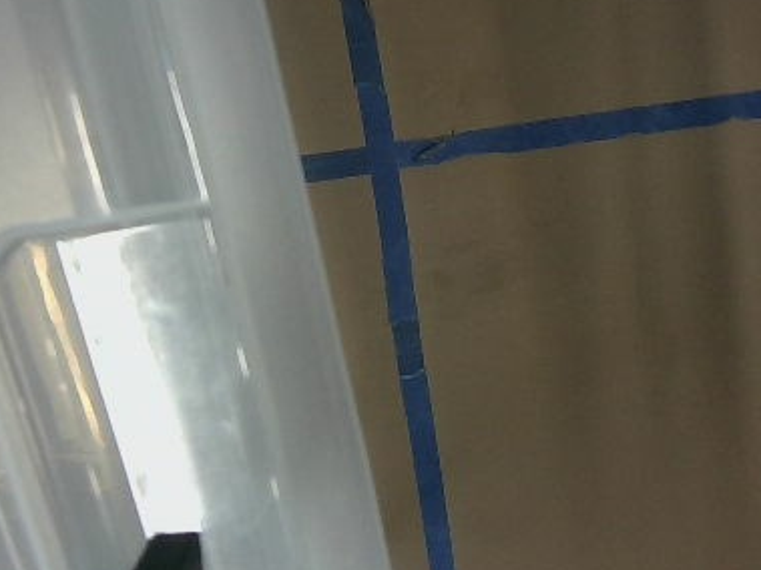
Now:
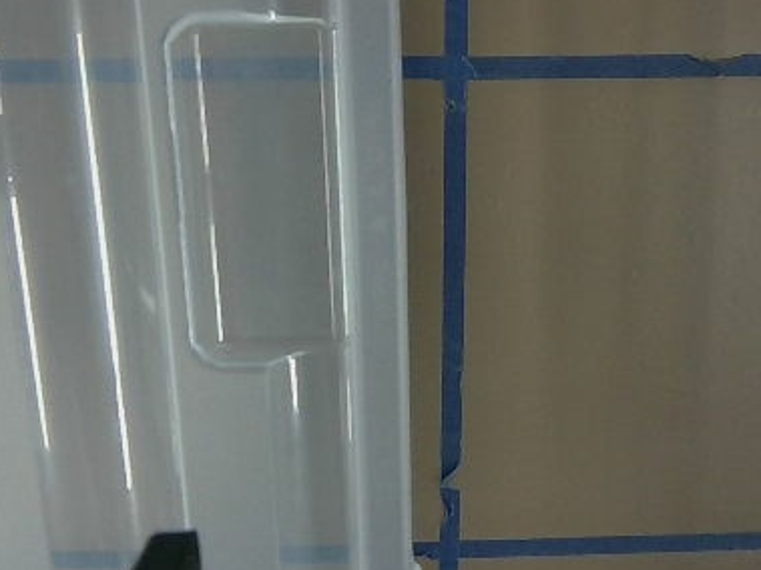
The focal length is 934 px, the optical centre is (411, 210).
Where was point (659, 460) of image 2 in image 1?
out of view
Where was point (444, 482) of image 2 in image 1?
out of view
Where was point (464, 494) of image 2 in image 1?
out of view
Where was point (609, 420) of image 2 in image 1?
out of view
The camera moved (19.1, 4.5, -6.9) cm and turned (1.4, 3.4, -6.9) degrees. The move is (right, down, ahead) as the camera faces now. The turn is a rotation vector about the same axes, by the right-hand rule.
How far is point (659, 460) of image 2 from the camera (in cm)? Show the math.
Same point in image 1: out of view, so can't triangulate
Estimated depth ≈ 45.9 cm
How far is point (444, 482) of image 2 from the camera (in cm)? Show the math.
Same point in image 1: out of view, so can't triangulate
Estimated depth ≈ 45.8 cm
